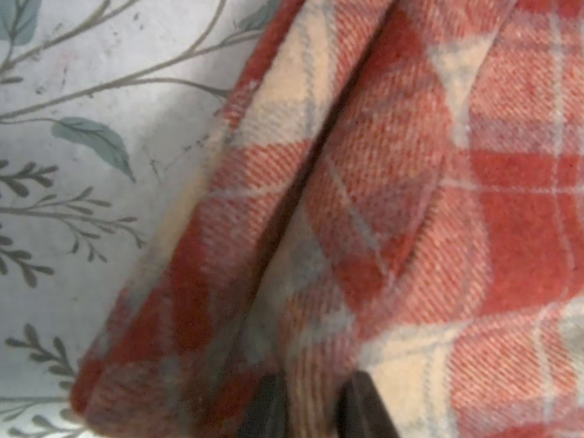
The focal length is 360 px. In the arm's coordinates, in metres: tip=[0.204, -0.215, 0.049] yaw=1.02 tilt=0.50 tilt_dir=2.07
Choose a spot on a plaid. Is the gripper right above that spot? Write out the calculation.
Plaid: pixel (507, 197)
Spot straight below the gripper: (283, 331)
Error right in the image ≈ 0.072 m
Error up in the image ≈ 0.045 m
Image right, in the arm's axes = (cos(yaw), sin(yaw)) = (cos(1.02), sin(1.02)) = (0.523, 0.852)
Image up, in the arm's axes = (-sin(yaw), cos(yaw)) = (-0.852, 0.523)
Move = error right × image right + error up × image up = 0.072 × (0.523, 0.852) + 0.045 × (-0.852, 0.523) = (-0.001, 0.085) m
Goal = tip + move = (0.204, -0.215) + (-0.001, 0.085) = (0.203, -0.130) m
Distance to move = √((-0.001)² + 0.085²) = 0.085 m
Lined up (within 0.02 m)? 0.085 ≥ 0.02, so no
